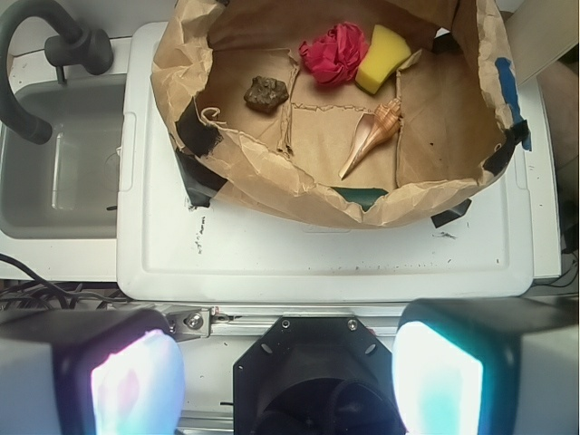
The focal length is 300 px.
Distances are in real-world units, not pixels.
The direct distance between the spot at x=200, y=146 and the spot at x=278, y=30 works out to 199 mm.
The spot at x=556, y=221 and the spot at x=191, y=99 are 367 mm apart.
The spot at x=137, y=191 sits 295 mm from the camera.
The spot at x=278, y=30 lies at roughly 296 mm from the camera.
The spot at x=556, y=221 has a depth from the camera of 285 mm.
